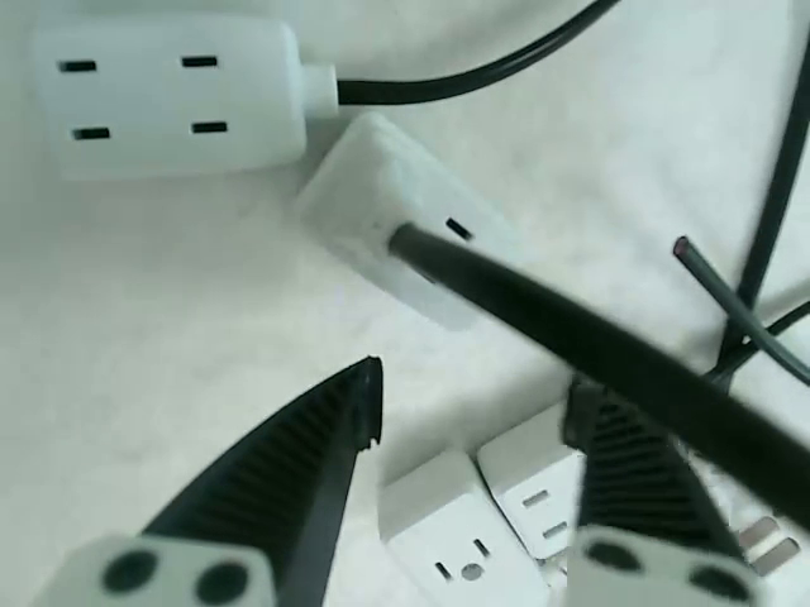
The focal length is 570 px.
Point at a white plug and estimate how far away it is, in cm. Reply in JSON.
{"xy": [443, 527], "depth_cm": 14.6}
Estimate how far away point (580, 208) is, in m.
0.146
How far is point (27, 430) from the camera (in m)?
0.145
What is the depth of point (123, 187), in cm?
13.0
